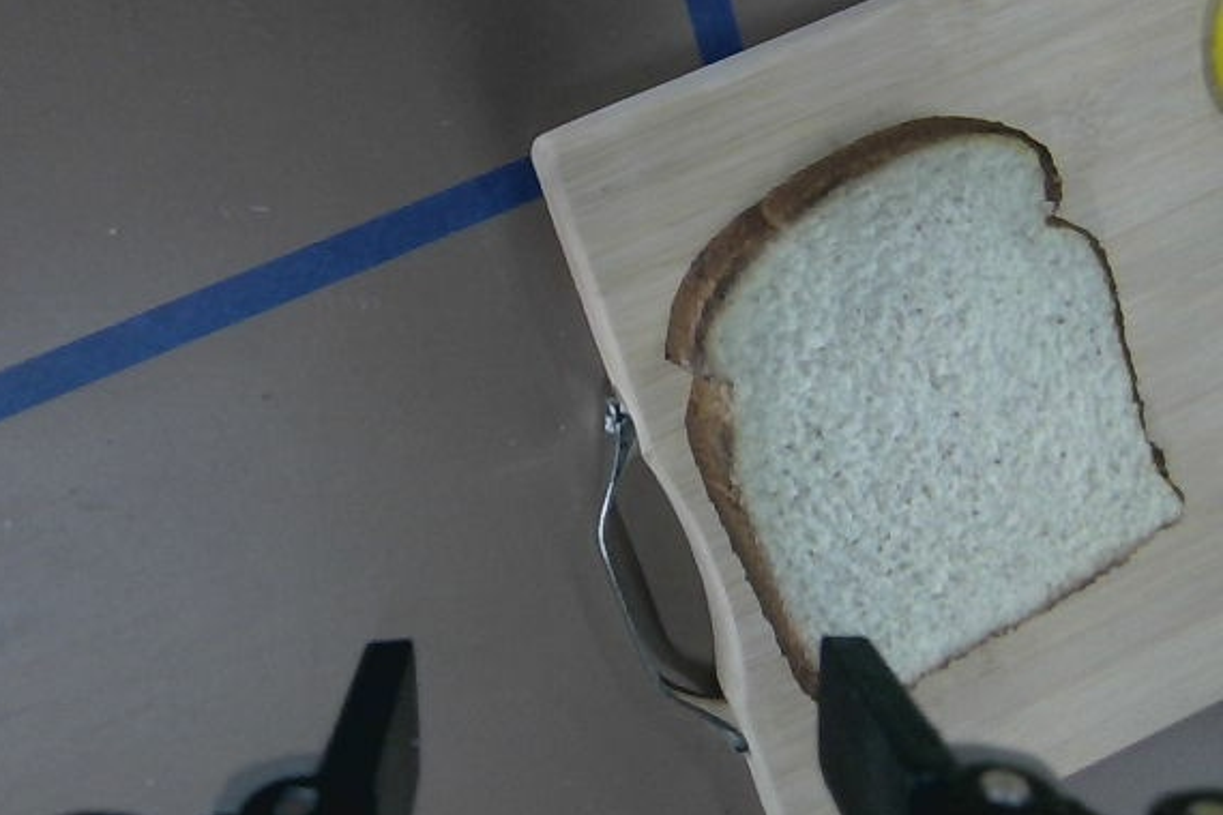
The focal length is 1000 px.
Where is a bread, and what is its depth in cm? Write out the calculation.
Pixel: (925, 455)
Edge pixels: (711, 494), (1115, 301)
Size in the image = sqrt((1115 - 711)**2 + (494 - 301)**2) = 448 px
True size ~ 10.5 cm
Depth = focal length * true size / size in the image = 1000 * 10.5 / 448 = 23.4 cm
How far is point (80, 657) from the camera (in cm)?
23.6
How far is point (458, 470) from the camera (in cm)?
24.1
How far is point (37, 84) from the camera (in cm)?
19.6
